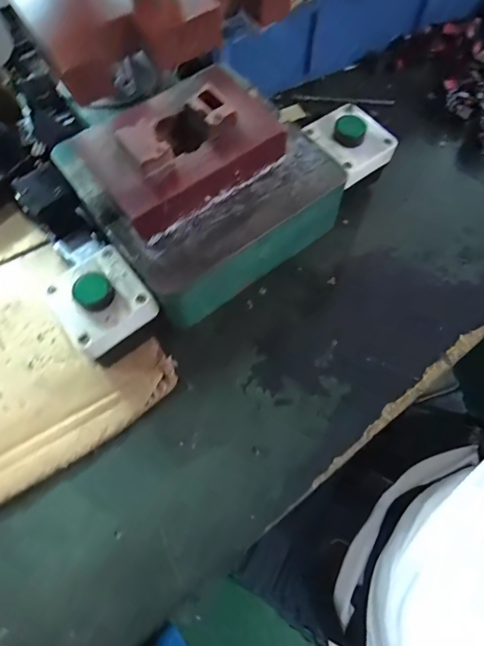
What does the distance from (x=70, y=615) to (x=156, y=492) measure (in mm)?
94

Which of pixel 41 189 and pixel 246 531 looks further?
pixel 41 189

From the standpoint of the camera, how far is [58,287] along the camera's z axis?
320mm

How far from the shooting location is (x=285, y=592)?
1.447 ft

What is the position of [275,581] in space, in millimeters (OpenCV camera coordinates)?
(37, 285, 450)

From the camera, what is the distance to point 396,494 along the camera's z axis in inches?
15.53

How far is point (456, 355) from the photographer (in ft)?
1.148

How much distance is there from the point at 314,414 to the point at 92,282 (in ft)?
0.657

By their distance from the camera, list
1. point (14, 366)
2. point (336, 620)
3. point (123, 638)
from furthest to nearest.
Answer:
point (336, 620) > point (14, 366) > point (123, 638)

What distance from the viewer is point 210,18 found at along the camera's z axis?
0.214m

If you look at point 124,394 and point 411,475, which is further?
point 411,475

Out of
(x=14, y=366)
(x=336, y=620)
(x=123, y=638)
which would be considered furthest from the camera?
(x=336, y=620)

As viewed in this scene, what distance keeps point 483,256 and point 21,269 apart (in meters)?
0.435

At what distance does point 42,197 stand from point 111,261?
0.306ft

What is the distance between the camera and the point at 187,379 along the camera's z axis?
0.344m

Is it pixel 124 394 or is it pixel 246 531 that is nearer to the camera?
pixel 246 531

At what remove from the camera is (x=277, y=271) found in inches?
15.06

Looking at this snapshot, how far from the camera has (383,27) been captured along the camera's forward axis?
1.532 ft

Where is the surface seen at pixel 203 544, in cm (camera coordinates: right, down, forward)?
(-2.8, 16.0, 29.5)

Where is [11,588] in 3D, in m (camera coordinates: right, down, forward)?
(-0.160, 0.184, 0.282)

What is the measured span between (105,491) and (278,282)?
22.5 cm

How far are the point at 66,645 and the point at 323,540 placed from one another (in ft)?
0.862

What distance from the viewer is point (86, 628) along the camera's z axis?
275 millimetres
